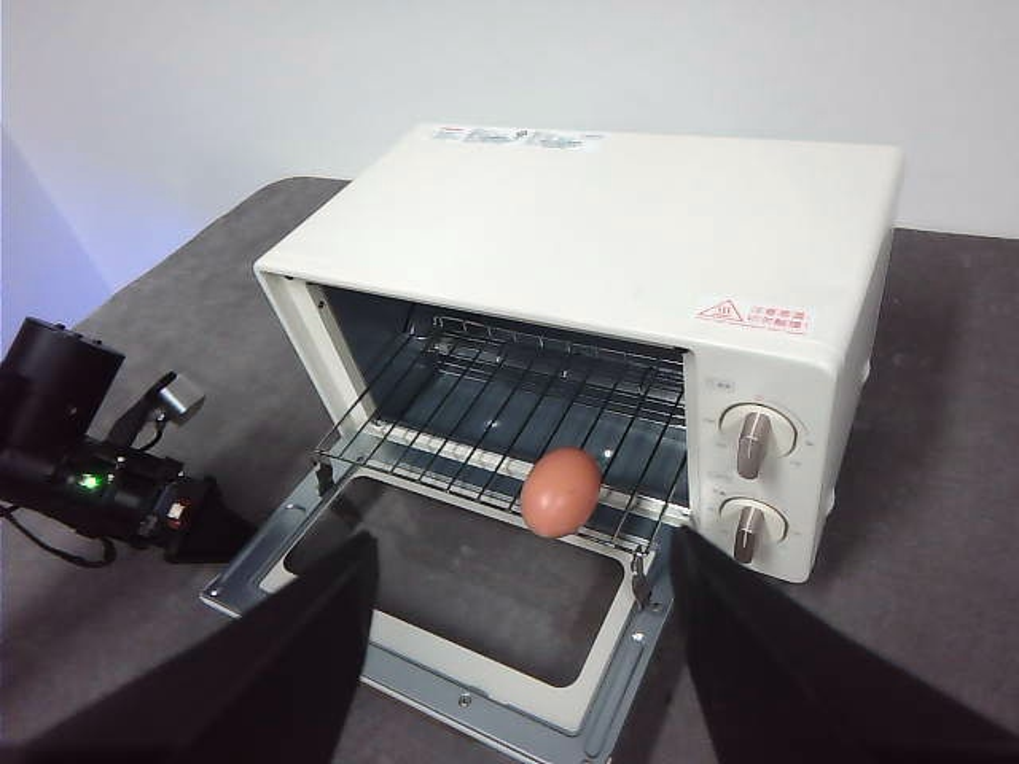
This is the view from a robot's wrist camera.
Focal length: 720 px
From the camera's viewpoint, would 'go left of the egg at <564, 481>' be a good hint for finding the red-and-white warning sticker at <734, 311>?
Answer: no
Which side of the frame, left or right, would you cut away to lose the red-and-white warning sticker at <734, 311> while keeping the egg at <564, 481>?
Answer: right
